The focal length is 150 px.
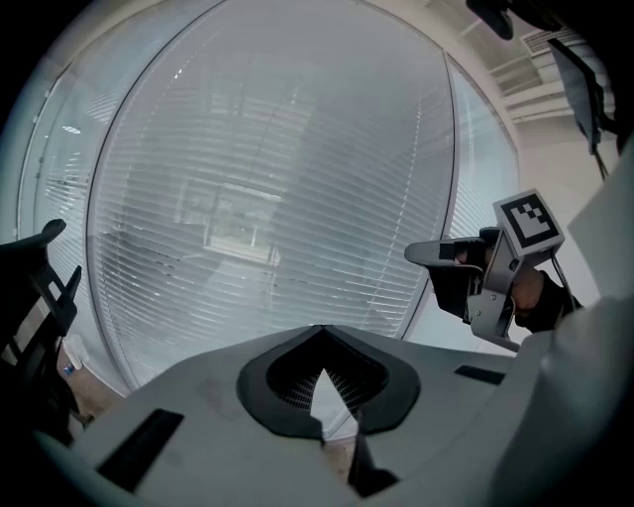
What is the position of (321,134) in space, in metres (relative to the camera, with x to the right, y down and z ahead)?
(0.004, -0.249, 0.264)

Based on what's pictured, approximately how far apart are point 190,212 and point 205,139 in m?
0.153

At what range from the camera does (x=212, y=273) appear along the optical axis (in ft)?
0.873

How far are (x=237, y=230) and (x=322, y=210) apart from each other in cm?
17.3

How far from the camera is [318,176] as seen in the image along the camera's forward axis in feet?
0.925

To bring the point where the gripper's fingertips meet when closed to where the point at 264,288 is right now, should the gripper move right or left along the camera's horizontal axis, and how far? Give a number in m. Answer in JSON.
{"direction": "left", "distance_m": 0.123}

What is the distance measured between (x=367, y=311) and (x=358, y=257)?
0.151 meters

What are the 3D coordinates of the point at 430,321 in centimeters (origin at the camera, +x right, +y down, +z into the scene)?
(40.3, 25.0, 44.2)

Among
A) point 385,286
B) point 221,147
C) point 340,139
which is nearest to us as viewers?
point 221,147

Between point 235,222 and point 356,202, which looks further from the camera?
point 356,202

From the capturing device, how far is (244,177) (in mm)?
250

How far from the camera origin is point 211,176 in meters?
0.234

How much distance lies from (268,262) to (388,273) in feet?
0.958

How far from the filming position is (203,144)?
214mm

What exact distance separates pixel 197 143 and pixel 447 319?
956mm

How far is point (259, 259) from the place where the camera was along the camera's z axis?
0.934 feet

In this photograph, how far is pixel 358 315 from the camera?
0.364 meters

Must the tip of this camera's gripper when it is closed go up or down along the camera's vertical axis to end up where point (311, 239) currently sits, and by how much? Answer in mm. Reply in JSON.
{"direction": "up", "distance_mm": 82}

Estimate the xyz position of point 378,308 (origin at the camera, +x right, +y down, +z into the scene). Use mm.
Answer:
(161, 151, 376)

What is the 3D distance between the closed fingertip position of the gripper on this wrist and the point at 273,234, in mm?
218

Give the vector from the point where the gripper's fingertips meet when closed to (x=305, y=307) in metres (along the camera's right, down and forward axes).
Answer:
(-0.039, 0.070, 0.216)

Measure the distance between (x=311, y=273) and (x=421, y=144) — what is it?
0.467 meters

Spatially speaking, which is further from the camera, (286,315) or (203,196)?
(286,315)

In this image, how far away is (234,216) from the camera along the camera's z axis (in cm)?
25.9

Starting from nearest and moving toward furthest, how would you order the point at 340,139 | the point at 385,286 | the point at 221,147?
the point at 221,147
the point at 340,139
the point at 385,286

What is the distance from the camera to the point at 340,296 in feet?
1.119

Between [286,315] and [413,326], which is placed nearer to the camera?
[286,315]
